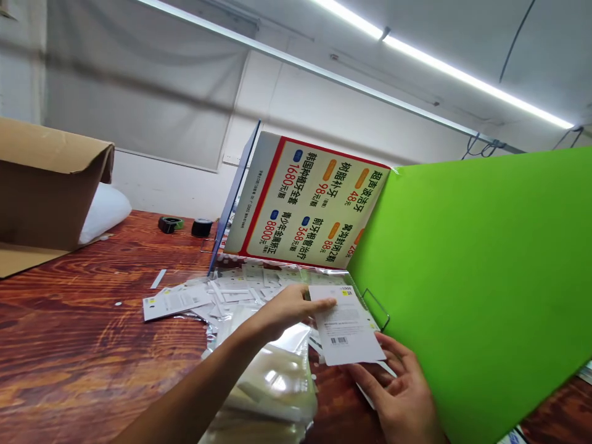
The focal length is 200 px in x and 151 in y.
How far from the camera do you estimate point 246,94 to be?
1.599m

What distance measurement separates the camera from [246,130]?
5.860 ft

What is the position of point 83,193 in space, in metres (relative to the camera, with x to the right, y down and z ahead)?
(-0.622, -0.110, 0.551)

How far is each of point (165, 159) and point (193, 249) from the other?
1.403 metres

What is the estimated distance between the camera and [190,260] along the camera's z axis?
71.0 centimetres

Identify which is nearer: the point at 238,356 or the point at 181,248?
the point at 238,356

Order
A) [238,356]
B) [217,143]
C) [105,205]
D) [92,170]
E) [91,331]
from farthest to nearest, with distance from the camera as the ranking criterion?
[217,143] → [105,205] → [92,170] → [91,331] → [238,356]

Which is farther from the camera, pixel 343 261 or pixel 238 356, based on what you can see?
pixel 343 261

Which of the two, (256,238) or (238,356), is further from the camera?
(256,238)

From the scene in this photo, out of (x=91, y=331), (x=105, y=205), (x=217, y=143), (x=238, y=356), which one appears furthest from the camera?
(x=217, y=143)

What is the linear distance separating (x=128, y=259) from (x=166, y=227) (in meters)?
0.298

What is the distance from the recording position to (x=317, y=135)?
78.94 inches

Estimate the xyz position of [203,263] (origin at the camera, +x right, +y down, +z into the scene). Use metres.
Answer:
(-0.340, 0.202, 0.708)

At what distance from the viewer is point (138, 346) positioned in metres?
0.355

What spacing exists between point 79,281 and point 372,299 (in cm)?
81.6

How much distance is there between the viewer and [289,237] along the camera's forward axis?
0.795 metres

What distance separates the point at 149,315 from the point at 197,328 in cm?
11.1

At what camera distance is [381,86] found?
1.749 metres

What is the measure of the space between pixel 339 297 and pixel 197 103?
2060 millimetres

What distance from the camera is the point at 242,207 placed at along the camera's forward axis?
0.718m

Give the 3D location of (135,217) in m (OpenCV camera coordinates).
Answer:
(-0.872, -0.032, 1.035)

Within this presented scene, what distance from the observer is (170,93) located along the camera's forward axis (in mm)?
1417

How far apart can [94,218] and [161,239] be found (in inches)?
9.46
